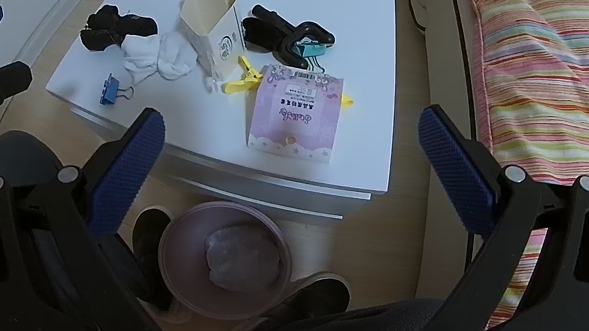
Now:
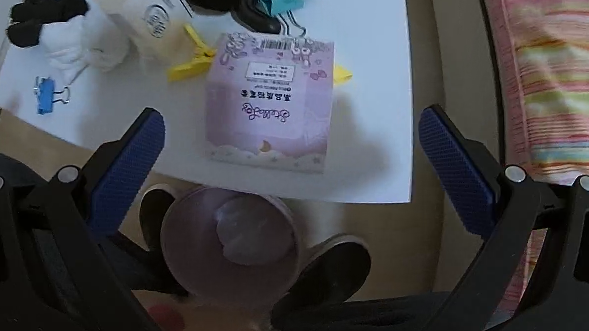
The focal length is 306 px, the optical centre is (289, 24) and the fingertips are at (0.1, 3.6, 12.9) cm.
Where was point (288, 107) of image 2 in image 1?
[311, 113]
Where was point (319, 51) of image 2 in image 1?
[333, 83]
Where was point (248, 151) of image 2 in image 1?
[278, 143]
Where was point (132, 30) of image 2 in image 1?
[210, 51]
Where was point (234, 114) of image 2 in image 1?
[273, 115]
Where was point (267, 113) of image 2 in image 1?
[296, 116]
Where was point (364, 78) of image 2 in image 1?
[362, 103]
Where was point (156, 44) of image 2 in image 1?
[220, 64]
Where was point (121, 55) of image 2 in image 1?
[188, 68]
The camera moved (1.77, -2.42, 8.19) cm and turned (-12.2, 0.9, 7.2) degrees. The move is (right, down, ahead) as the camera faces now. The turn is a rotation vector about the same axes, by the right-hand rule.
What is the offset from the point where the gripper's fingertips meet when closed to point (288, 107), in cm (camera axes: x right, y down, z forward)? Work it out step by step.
Same point in image 1: (311, 113)
Lens distortion: small
Without the rotation = (311, 113) rotated by (12.2, -0.9, -7.2) degrees = (312, 43)
Disparity in y = 43 − 107 = -64 px
Pixels from centre = 43 − 24 = 19 px
Depth = (focal length × move down − pixels from centre × move ahead) ÷ disparity = (306 × (-2.42) − 19 × 8.19) ÷ (-64) = (-740.52 − 155.61) ÷ (-64) = -896.13 ÷ (-64) = 14.0 cm
Right of the camera = (x − centre x) × depth ÷ focal length = (288 − 289) × 14.0 ÷ 306 = 0.0 cm
Down from the camera = (y − centre y) × depth ÷ focal length = (107 − 24) × 14.0 ÷ 306 = 3.8 cm
Offset = (right, down, depth) − fingertips = (0.0, 3.8, 14.0) − (0.1, 3.6, 12.9) = (-0.1, 0.2, 1.1) cm
Would the fingertips close on that exact spot? maybe
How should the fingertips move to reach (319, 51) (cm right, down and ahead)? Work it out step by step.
Same point in image 1: (333, 83)
Lens distortion: small
Without the rotation = (333, 83) rotated by (12.2, -0.9, -7.2) degrees = (330, 12)
Disparity in y = 12 − 51 = -39 px
Pixels from centre = 12 − 24 = -12 px
Depth = (focal length × move down − pixels from centre × move ahead) ÷ disparity = (306 × (-2.42) − (-12) × 8.19) ÷ (-39) = (-740.52 − (-98.28)) ÷ (-39) = -642.24 ÷ (-39) = 16.5 cm
Right of the camera = (x − centre x) × depth ÷ focal length = (319 − 289) × 16.5 ÷ 306 = 1.6 cm
Down from the camera = (y − centre y) × depth ÷ focal length = (51 − 24) × 16.5 ÷ 306 = 1.5 cm
Offset = (right, down, depth) − fingertips = (1.6, 1.5, 16.5) − (0.1, 3.6, 12.9) = (1.5, -2.1, 3.6) cm
Would the fingertips close on that exact spot? no
